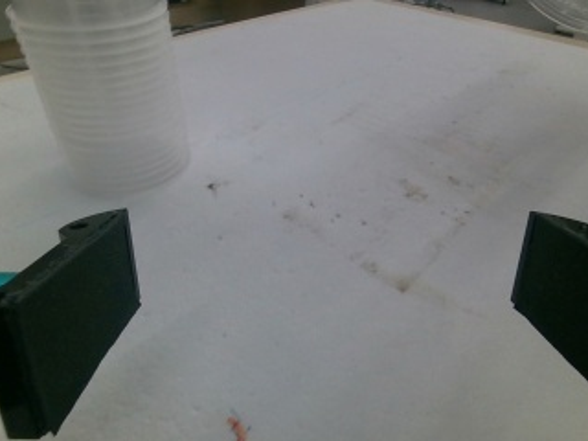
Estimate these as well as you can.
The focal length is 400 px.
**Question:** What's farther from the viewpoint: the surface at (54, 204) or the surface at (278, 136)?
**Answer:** the surface at (278, 136)

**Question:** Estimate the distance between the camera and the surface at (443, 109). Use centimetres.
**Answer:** ~33cm

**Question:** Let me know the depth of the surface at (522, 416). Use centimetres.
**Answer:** ~14cm

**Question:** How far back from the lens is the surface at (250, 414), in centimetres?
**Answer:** ~13cm

